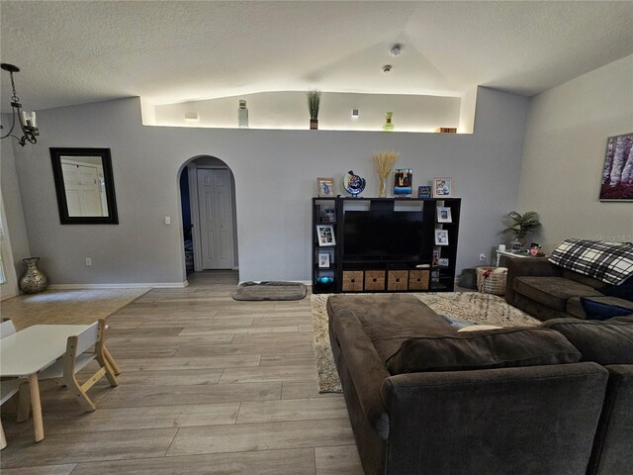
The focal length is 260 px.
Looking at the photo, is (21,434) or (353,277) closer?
(21,434)

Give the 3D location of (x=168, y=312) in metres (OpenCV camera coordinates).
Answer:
(-1.84, 0.93, 3.29)

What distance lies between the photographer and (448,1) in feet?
8.26

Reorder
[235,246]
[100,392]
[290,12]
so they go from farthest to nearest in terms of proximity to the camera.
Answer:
[235,246], [290,12], [100,392]

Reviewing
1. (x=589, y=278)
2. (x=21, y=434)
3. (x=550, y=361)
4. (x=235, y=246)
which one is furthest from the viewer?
(x=235, y=246)

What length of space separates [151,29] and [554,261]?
493 centimetres

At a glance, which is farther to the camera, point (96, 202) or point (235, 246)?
point (235, 246)

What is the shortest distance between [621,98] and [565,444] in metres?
3.86

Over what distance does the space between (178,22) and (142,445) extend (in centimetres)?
317

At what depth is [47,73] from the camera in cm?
279

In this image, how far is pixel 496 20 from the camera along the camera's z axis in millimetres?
2654

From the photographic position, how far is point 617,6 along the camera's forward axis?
2.29 m

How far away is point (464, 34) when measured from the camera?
295cm

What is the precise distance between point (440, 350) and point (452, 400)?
0.16 m

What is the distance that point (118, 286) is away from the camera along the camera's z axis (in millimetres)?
4160

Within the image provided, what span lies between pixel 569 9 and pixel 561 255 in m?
2.49

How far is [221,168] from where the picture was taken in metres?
5.06

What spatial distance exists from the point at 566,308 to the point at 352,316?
7.75 feet

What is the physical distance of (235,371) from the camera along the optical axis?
218 cm

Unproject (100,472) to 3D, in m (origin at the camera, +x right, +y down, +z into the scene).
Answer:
(-1.13, 1.23, 1.39)

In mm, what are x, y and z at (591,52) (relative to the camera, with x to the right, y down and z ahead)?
(3007, -2014, 2885)

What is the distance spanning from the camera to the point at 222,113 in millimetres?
4129

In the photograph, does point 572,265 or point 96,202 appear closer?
point 572,265
